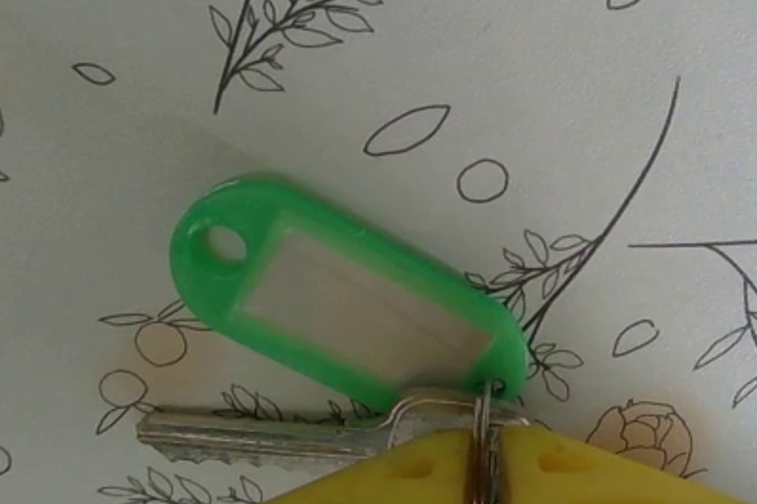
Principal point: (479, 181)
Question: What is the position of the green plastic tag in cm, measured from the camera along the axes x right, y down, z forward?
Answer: (-1.7, 1.6, 9.7)

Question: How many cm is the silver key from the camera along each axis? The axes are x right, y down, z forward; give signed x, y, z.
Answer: (-3.2, 3.5, 10.2)

